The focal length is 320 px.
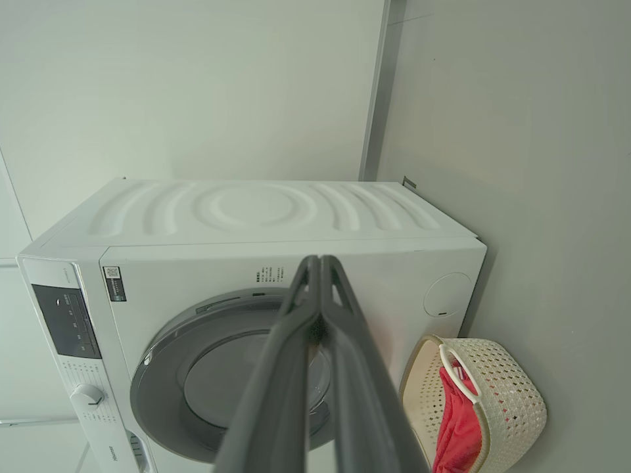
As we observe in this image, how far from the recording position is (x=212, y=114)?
984mm

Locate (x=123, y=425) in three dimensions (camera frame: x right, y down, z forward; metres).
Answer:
(-0.377, 0.370, 0.584)

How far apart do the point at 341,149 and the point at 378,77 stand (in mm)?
244

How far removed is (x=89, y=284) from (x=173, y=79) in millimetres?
674

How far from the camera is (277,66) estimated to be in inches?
38.30

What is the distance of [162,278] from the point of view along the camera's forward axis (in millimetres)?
476

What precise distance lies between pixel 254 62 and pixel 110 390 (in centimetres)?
89.7

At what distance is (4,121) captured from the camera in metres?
0.848

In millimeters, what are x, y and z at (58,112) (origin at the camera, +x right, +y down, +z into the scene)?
(-705, -340, 869)

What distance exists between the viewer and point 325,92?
1035mm

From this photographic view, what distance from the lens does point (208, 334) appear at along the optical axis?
485mm

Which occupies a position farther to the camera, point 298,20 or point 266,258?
point 298,20

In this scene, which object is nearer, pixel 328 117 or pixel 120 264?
pixel 120 264

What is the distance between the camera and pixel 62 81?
839 mm

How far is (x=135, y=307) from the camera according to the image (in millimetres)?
491

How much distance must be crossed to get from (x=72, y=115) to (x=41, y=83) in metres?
0.099

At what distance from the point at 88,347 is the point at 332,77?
948 millimetres

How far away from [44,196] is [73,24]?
487 millimetres

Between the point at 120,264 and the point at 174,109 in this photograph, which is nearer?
the point at 120,264

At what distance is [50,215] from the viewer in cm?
96.9

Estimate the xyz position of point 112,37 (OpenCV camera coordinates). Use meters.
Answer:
(-0.519, -0.508, 0.827)
